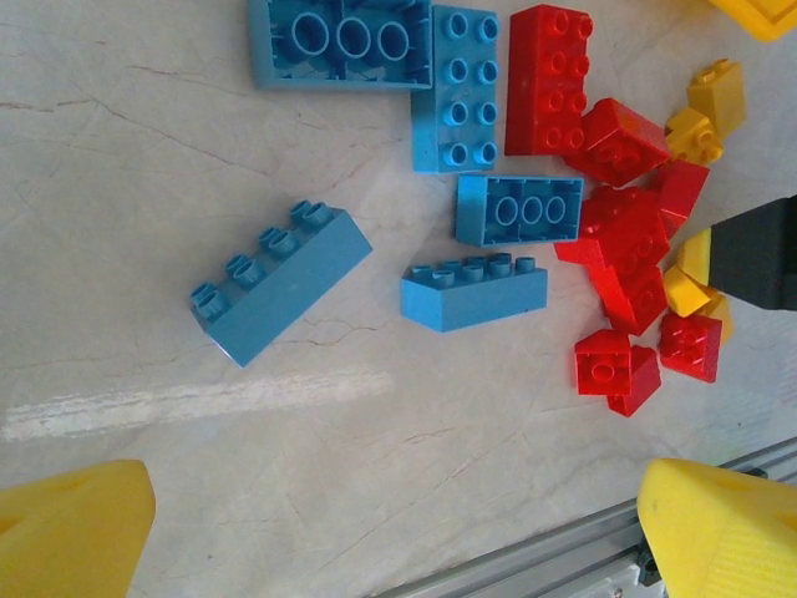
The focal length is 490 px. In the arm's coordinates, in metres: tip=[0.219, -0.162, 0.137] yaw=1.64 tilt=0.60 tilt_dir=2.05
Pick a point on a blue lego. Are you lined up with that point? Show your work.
Blue lego: at (311, 44)
Spot straight below the gripper: (254, 354)
Error right in the picture ≈ 0.031 m
Error up in the picture ≈ 0.104 m
Picture right, in the arm's axes = (cos(yaw), sin(yaw)) = (cos(1.64), sin(1.64)) = (-0.069, 0.998)
Picture up, in the arm's axes = (-sin(yaw), cos(yaw)) = (-0.998, -0.069)
Move = error right × picture right + error up × picture up = 0.031 × (-0.069, 0.998) + 0.104 × (-0.998, -0.069) = (-0.106, 0.024) m
New position = tip + move = (0.219, -0.162) + (-0.106, 0.024) = (0.113, -0.138) m
Length of the move = √((-0.106)² + 0.024²) = 0.109 m
Lined up (within 0.02 m)? 0.109 ≥ 0.02, so no
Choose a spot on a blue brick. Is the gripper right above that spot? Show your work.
Blue brick: at (269, 287)
Spot straight below the gripper: (254, 354)
Error right in the picture ≈ 0.007 m
Error up in the picture ≈ 0.023 m
Picture right, in the arm's axes = (cos(yaw), sin(yaw)) = (cos(1.64), sin(1.64)) = (-0.069, 0.998)
Picture up, in the arm's axes = (-sin(yaw), cos(yaw)) = (-0.998, -0.069)
Move = error right × picture right + error up × picture up = 0.007 × (-0.069, 0.998) + 0.023 × (-0.998, -0.069) = (-0.023, 0.005) m
New position = tip + move = (0.219, -0.162) + (-0.023, 0.005) = (0.196, -0.157) m
Length of the move = √((-0.023)² + 0.005²) = 0.024 m
Lined up (within 0.02 m)? 0.024 ≥ 0.02, so no
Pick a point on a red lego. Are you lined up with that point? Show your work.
Red lego: at (549, 62)
Spot straight below the gripper: (254, 354)
Error right in the picture ≈ 0.139 m
Error up in the picture ≈ 0.108 m
Picture right, in the arm's axes = (cos(yaw), sin(yaw)) = (cos(1.64), sin(1.64)) = (-0.069, 0.998)
Picture up, in the arm's axes = (-sin(yaw), cos(yaw)) = (-0.998, -0.069)
Move = error right × picture right + error up × picture up = 0.139 × (-0.069, 0.998) + 0.108 × (-0.998, -0.069) = (-0.117, 0.131) m
New position = tip + move = (0.219, -0.162) + (-0.117, 0.131) = (0.102, -0.031) m
Length of the move = √((-0.117)² + 0.131²) = 0.176 m
Lined up (within 0.02 m)? 0.176 ≥ 0.02, so no
